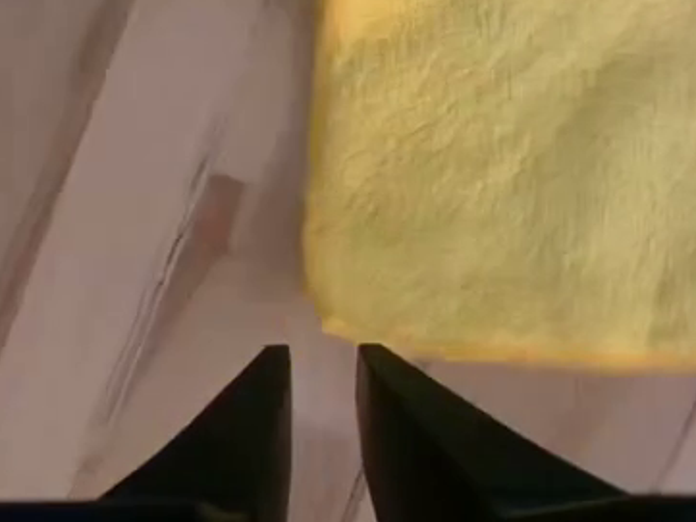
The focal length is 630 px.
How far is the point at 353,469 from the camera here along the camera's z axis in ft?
0.641

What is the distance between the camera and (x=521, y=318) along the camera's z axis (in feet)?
0.640

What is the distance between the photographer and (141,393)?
0.630 feet

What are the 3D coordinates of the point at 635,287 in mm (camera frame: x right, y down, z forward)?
(84, 8, 197)

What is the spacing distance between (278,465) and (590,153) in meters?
0.154

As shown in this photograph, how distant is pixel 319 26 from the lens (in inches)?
7.48

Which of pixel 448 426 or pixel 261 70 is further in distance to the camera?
pixel 261 70

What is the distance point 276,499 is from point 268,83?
5.64 inches

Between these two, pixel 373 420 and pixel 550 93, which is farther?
pixel 550 93

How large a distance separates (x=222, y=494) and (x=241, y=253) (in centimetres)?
13.8

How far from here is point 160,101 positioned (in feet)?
0.621

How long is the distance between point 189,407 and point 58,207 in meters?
0.076

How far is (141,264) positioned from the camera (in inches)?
7.50

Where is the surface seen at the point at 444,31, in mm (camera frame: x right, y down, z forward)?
(28, -68, 192)

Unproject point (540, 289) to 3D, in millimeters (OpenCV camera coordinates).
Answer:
(56, 9, 195)

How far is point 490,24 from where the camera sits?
0.631ft

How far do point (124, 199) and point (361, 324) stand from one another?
0.274 feet

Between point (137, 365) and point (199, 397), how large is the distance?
0.022m

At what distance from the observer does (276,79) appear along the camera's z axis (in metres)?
0.190

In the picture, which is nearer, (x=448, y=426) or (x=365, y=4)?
(x=448, y=426)

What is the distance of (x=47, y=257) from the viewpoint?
189 millimetres
